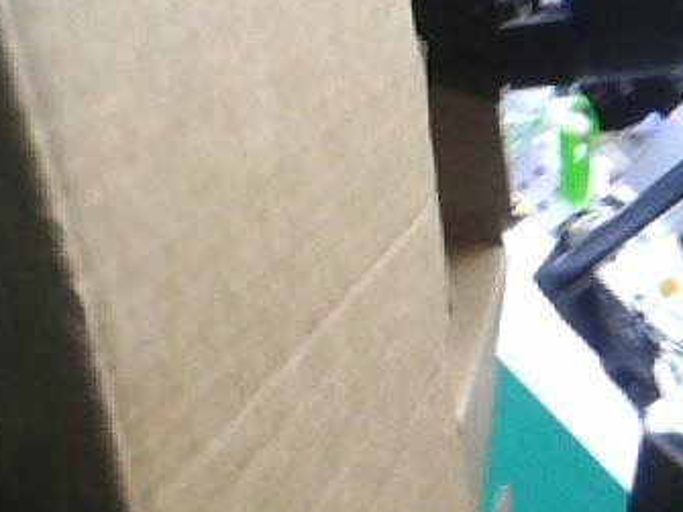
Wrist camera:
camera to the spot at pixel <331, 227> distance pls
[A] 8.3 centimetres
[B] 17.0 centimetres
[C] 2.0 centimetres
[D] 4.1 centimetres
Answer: [B]
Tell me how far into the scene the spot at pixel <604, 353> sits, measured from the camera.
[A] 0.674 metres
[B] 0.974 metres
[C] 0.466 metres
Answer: [B]
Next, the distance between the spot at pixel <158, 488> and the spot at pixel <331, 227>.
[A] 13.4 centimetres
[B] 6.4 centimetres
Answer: [B]
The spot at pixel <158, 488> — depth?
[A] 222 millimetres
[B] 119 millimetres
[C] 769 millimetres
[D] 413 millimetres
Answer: [B]
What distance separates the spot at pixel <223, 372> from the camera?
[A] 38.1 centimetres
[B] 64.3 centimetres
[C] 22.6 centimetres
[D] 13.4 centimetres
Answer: [D]
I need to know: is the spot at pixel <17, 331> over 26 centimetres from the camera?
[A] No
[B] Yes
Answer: [A]
